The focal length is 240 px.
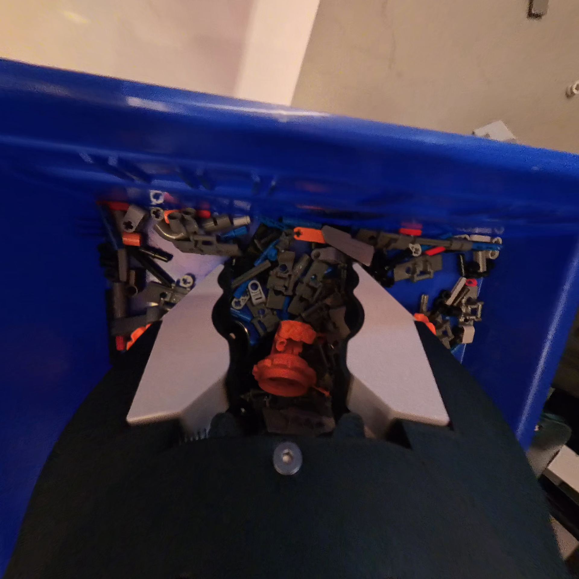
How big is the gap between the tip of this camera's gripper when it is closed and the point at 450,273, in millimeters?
125

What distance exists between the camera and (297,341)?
151mm

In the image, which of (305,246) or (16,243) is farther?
(305,246)

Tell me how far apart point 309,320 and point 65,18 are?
0.193 m

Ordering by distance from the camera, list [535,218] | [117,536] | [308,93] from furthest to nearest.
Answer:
[308,93]
[535,218]
[117,536]

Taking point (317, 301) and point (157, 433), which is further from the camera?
point (317, 301)

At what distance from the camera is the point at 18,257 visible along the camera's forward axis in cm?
9.1

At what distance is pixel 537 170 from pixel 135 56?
0.175 meters

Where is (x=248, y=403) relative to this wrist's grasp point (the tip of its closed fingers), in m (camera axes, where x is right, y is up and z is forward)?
(-0.027, -0.089, 0.005)

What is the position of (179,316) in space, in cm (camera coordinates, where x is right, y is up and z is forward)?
(-4.2, -1.0, 9.2)

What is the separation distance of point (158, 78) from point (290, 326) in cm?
14.9

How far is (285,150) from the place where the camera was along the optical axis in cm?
6.1

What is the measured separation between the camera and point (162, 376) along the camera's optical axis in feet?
0.229

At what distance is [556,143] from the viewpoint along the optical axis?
177 mm

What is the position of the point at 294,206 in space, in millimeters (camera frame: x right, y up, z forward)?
(2, 40, 116)

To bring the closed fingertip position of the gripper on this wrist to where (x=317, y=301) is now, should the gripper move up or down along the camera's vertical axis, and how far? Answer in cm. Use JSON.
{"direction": "down", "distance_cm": 2.3}

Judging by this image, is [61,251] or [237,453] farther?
[61,251]

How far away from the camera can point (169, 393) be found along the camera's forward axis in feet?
0.214

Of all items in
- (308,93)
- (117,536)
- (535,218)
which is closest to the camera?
(117,536)

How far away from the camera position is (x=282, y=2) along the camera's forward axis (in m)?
0.127

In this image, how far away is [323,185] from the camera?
8.5 centimetres

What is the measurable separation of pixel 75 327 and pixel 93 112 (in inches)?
4.38

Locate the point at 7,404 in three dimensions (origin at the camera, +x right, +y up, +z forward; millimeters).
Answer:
(-104, -42, 89)

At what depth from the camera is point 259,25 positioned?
0.127m

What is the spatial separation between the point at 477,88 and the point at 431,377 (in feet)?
0.649

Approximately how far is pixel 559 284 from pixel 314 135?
0.608 feet

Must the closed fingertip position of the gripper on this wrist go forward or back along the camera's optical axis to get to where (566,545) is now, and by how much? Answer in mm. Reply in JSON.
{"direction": "forward", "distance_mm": 916}
